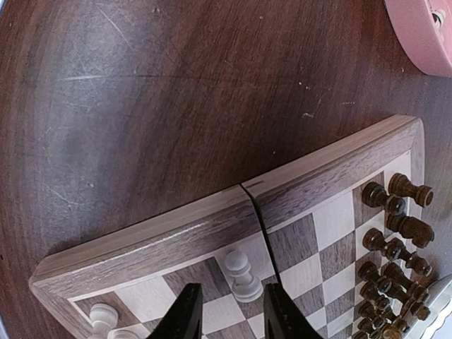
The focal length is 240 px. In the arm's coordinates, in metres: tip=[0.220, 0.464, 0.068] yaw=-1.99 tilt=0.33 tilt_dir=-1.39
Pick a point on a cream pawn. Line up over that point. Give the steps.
Cream pawn: at (242, 275)
Spot straight below the gripper: (218, 262)
Offset right in the image ≈ 0.011 m
Offset up in the image ≈ -0.007 m
Image right, in the arm's axes = (cos(yaw), sin(yaw)) = (cos(-1.99), sin(-1.99)) = (-0.407, -0.913)
Image up, in the arm's axes = (-sin(yaw), cos(yaw)) = (0.913, -0.407)
Move = offset right × image right + offset up × image up = 0.011 × (-0.407, -0.913) + (-0.007) × (0.913, -0.407) = (-0.011, -0.007) m
New position = tip + move = (0.220, 0.464) + (-0.011, -0.007) = (0.209, 0.457) m
Distance to move = √((-0.011)² + (-0.007)²) = 0.013 m
Lined up before moving (within 0.02 m)? 0.013 < 0.02, so yes
